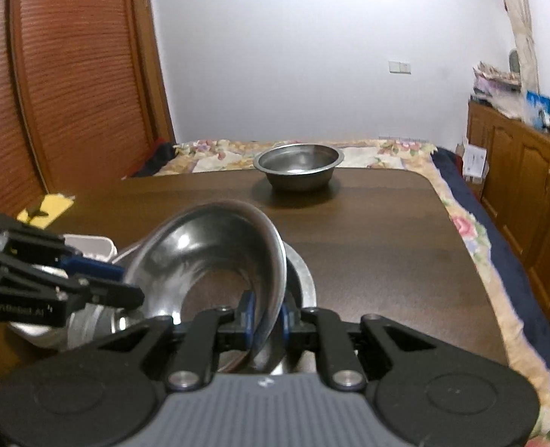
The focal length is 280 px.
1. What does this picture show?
A black robotic gripper is at a dark wooden table with shiny metal bowls on it, in a room with wooden furniture and a patterned rug.
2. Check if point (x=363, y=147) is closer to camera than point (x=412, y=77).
yep
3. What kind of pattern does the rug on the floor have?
A floral pattern
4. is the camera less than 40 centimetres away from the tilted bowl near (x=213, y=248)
yep
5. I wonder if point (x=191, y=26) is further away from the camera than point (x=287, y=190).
yep
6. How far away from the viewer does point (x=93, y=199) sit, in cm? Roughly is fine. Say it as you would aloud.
forty-seven centimetres
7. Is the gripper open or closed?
It looks open
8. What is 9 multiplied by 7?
9 multiplied by 7 is 63.
